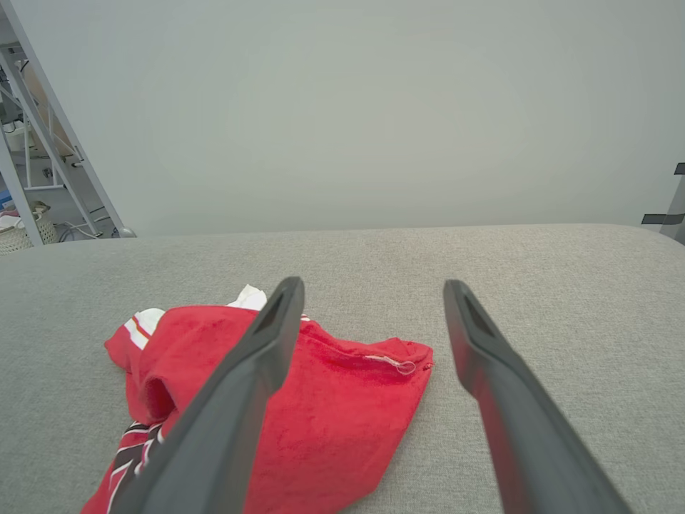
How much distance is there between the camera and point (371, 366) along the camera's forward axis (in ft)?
0.80

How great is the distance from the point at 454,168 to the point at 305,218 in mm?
317

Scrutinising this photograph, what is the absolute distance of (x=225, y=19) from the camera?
0.56 meters

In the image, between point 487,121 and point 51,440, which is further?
point 487,121

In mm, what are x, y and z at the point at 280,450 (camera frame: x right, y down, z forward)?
(-32, 101, 184)

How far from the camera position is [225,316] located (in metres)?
0.22

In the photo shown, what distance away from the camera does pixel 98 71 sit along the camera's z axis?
0.67 meters

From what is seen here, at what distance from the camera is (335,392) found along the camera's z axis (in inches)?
8.70

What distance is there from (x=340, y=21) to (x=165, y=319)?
1.686 ft

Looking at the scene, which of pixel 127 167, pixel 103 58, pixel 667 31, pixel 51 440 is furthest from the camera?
pixel 127 167

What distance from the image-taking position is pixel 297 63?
22.68 inches

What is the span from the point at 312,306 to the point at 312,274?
0.195 feet

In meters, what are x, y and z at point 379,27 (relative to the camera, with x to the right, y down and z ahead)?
(0.055, -0.344, 0.517)

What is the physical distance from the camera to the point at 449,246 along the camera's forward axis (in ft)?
1.44

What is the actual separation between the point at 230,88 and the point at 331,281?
1.460 ft

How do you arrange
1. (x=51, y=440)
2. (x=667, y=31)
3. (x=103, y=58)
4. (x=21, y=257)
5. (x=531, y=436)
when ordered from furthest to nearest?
1. (x=103, y=58)
2. (x=21, y=257)
3. (x=667, y=31)
4. (x=51, y=440)
5. (x=531, y=436)

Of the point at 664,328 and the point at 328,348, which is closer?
the point at 328,348

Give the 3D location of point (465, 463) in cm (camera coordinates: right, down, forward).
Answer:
(7.9, 13.4, 22.1)

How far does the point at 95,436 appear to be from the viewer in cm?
27.3

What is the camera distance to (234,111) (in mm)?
652

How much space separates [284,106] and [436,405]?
21.81 inches

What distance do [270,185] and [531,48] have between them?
0.51 metres
